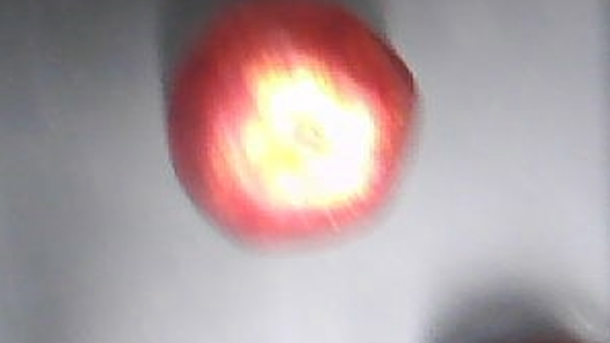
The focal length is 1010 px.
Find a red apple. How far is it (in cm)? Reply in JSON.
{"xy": [294, 99], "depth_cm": 26.5}
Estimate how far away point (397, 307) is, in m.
0.350
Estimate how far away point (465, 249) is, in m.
0.348
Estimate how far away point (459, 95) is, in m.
0.344
